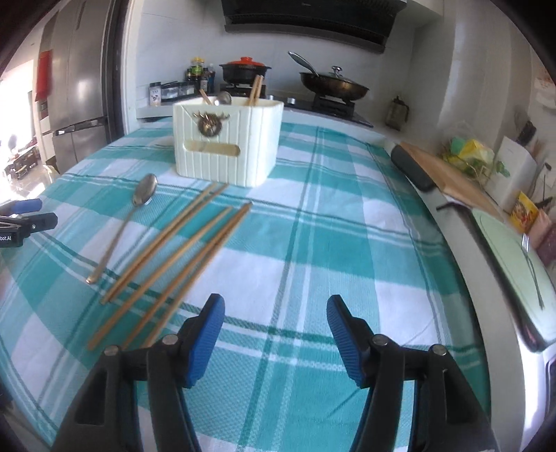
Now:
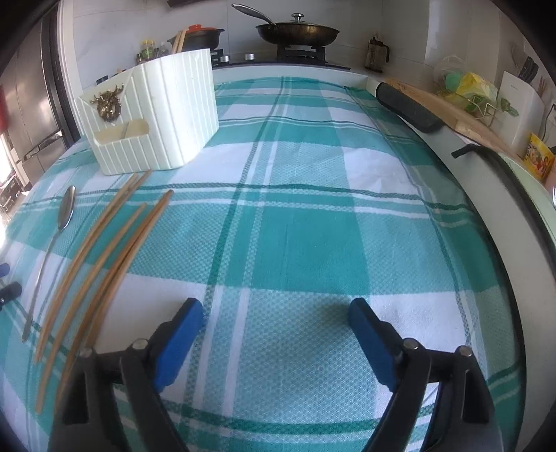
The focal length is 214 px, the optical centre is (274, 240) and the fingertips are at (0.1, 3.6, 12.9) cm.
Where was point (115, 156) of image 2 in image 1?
[198, 164]
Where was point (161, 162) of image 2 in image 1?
[239, 181]
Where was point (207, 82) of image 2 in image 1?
[277, 130]
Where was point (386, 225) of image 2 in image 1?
[385, 247]
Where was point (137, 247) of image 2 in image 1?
[231, 233]
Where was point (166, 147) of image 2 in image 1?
[248, 171]
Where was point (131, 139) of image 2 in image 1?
[220, 156]
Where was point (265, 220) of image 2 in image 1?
[316, 234]
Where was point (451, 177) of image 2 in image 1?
[435, 225]
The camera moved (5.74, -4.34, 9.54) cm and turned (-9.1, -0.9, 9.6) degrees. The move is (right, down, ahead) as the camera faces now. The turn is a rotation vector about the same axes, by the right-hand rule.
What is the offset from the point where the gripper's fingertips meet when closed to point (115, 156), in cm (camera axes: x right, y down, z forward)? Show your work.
Same point in image 1: (198, 164)
Lens distortion: too large to triangulate
Depth ≈ 19.3 cm
Right of the camera ≈ -19.6 cm
Down from the camera ≈ -10.3 cm
From the fingertips = (right, down, depth) - fingertips = (-19.6, -10.3, 19.3) - (0.1, 3.6, 12.9) = (-19.7, -13.9, 6.4) cm
Between the fingers? no
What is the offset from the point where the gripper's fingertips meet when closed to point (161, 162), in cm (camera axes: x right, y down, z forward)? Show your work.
Same point in image 1: (239, 181)
Lens distortion: too large to triangulate
Depth ≈ 20.1 cm
Right of the camera ≈ -12.4 cm
Down from the camera ≈ -8.6 cm
From the fingertips = (right, down, depth) - fingertips = (-12.4, -8.6, 20.1) - (0.1, 3.6, 12.9) = (-12.5, -12.2, 7.2) cm
Between the fingers? no
